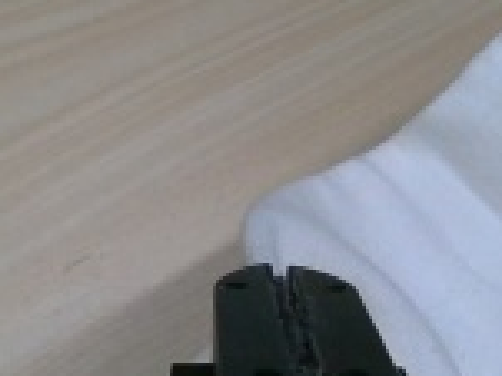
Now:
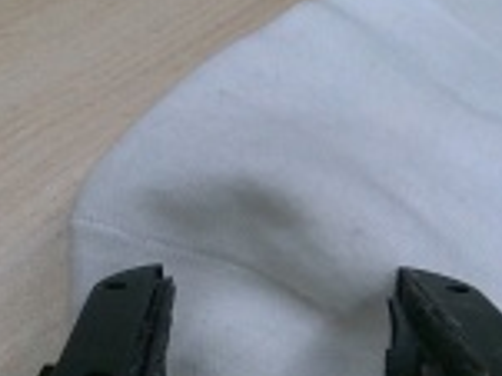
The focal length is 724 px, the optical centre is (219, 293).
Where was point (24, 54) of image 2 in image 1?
[102, 273]
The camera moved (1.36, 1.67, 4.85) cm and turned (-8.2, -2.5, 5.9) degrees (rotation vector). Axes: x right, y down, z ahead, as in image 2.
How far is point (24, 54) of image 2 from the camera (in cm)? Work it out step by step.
Same point in image 1: (102, 273)
Lens distortion: small
Corrected for the turn = (102, 273) rotated by (8.2, 2.5, -5.9) degrees = (126, 179)
Parallax in y = 179 - 54 = 125 px
Pixels from centre = 179 - 293 = -114 px
Depth = (focal length × move down - pixels from centre × move ahead) / parallax = (724 × 1.67 - (-114) × 4.85) / 125 = (1209.08 - (-552.9)) / 125 = 1761.98 / 125 = 14.1 cm
